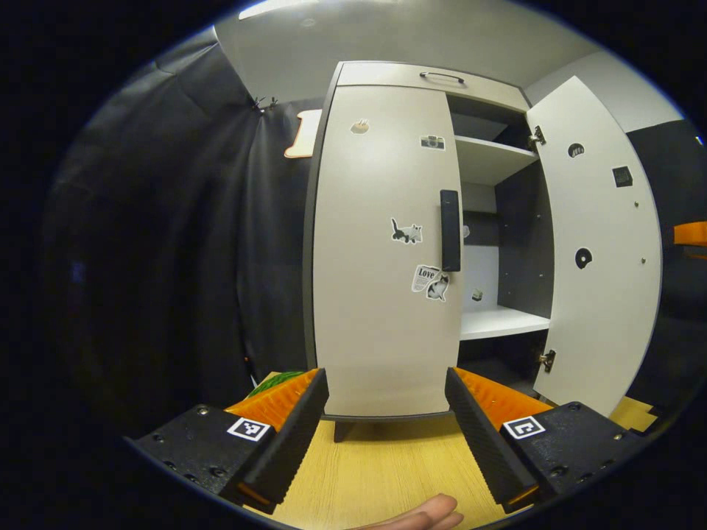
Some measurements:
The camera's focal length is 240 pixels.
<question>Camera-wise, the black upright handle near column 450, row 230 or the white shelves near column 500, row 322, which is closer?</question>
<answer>The black upright handle sits closer.</answer>
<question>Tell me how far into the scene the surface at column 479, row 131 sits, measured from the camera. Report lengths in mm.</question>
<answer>Around 526 mm.</answer>
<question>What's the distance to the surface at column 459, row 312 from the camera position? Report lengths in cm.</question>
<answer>Its depth is about 35.4 cm.</answer>
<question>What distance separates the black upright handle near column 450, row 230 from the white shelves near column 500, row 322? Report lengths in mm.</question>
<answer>Just about 288 mm.</answer>
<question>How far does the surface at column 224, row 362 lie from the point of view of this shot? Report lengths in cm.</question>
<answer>About 66.6 cm from the camera.</answer>
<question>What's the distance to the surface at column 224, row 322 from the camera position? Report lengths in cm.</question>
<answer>The depth is 71.1 cm.</answer>
